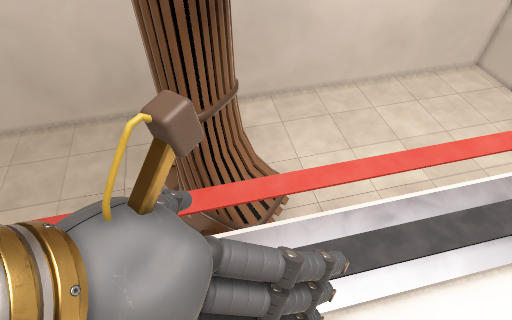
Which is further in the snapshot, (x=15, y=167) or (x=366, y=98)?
(x=366, y=98)

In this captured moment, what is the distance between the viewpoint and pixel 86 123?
2060 mm

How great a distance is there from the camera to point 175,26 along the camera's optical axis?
2.669ft

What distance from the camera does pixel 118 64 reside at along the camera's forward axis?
6.069 feet

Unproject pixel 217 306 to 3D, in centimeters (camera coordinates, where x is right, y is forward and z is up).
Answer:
(-2.0, 17.0, -7.7)

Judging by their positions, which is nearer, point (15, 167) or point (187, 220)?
point (187, 220)

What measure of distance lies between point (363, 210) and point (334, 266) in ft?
1.268

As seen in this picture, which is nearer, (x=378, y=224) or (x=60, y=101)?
(x=378, y=224)

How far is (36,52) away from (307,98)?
63.23 inches

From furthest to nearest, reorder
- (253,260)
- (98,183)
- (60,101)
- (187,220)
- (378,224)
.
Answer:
(60,101) > (98,183) > (187,220) > (378,224) > (253,260)

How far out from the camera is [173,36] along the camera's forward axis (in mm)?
808

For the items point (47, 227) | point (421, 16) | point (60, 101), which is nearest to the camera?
point (47, 227)

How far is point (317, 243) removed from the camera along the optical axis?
519mm

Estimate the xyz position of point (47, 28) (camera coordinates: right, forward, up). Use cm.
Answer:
(-105.2, 163.1, 66.3)

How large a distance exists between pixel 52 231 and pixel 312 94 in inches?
88.21

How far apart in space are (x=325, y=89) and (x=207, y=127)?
4.725 ft

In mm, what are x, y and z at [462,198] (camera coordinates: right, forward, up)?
(375, 587, -70)

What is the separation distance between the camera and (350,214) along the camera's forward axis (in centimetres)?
56.4

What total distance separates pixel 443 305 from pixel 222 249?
46.4 centimetres

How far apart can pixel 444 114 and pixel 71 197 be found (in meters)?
2.277

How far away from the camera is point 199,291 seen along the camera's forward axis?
0.149 meters

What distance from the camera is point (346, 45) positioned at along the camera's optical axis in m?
2.116

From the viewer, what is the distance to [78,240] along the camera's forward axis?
13.3 cm
